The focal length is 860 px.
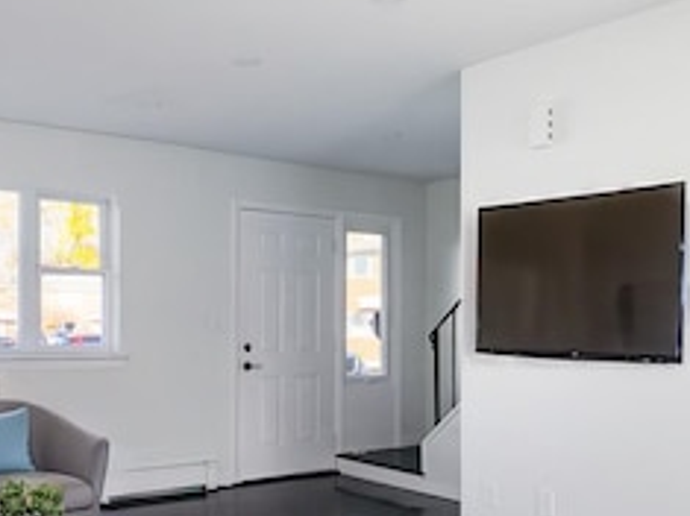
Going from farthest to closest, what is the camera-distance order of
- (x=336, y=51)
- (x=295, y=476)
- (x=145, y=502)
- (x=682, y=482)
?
(x=295, y=476) > (x=145, y=502) > (x=336, y=51) > (x=682, y=482)

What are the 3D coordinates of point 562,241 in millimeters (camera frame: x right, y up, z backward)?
(978, 62, -4014)

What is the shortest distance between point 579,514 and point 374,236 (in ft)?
13.0

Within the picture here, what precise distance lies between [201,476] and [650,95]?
13.4 ft

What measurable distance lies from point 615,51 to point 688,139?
536 millimetres

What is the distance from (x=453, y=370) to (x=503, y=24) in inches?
166

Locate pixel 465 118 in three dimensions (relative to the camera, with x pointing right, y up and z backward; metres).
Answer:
(0.60, 0.70, -4.54)

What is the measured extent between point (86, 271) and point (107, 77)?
175 cm

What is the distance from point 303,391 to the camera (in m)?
6.91

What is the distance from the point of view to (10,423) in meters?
4.57

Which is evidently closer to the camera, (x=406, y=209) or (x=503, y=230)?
(x=503, y=230)

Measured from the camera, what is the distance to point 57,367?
5.58m

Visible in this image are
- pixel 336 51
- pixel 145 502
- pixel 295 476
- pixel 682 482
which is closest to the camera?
pixel 682 482

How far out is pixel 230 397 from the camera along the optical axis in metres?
6.43

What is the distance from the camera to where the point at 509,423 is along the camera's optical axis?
13.8 ft

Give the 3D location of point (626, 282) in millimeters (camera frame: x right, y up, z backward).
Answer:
(1192, -117, -3766)

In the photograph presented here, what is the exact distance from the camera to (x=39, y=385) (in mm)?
5488

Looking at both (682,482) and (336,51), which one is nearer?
(682,482)

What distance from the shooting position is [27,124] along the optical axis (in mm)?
5584

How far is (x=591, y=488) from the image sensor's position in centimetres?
385

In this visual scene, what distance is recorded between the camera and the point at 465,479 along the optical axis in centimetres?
437

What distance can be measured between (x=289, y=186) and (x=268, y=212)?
29 cm

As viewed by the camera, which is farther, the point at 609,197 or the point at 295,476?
the point at 295,476
